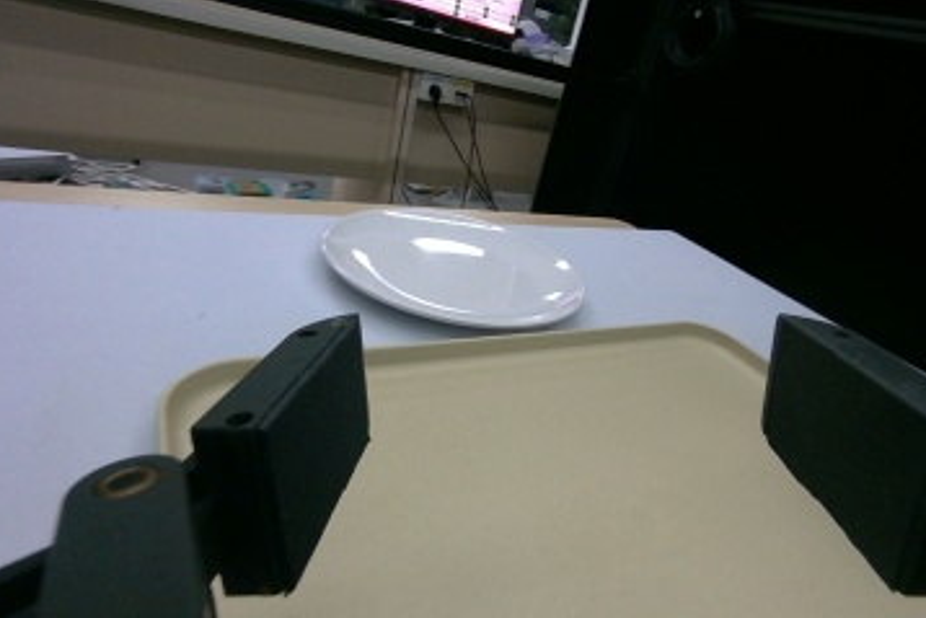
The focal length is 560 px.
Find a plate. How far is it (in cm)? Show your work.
Position in the image: (453, 267)
Endpoints: (330, 230), (577, 307)
Size in pixels = sqrt((577 - 330)^2 + (307 - 230)^2) = 259 px
Real size: about 20.4 cm
Distance = focal length * real size / size in pixels = 560 * 20.4 / 259 = 44.1 cm
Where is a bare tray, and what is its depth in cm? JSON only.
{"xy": [557, 464], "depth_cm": 27.8}
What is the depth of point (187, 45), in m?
1.25
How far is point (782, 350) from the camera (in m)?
0.10
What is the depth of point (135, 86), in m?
1.25
